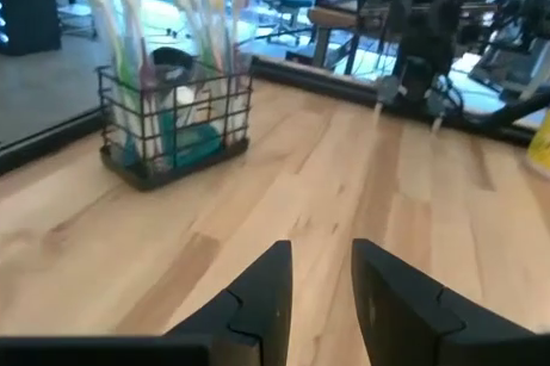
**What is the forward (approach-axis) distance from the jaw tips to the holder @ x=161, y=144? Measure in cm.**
26.8 cm

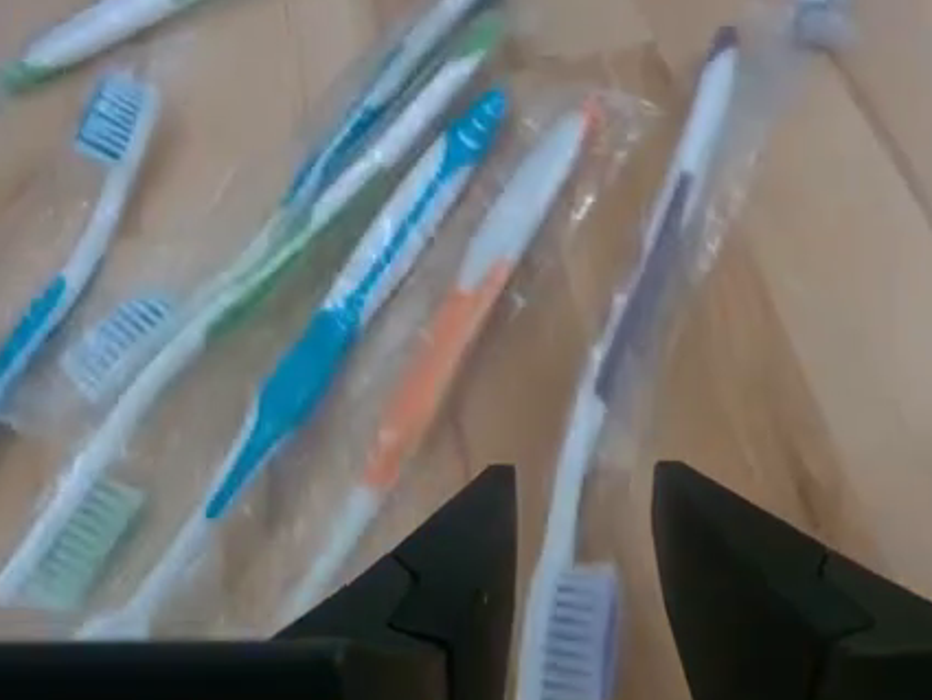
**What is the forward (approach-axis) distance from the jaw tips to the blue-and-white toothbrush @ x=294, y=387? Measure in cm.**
5.2 cm

